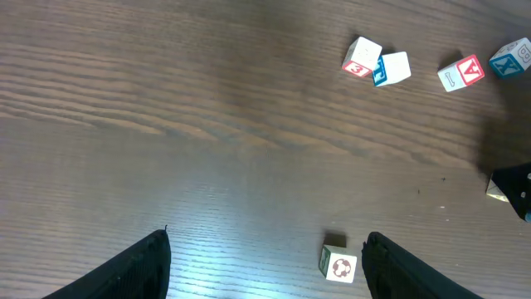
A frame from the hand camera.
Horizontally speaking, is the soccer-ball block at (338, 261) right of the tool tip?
Yes
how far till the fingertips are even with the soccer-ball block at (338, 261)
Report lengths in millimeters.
Roughly 136 mm ahead of the tips.
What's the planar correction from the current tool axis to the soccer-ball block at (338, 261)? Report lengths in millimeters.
It's 76 mm right and 162 mm down.
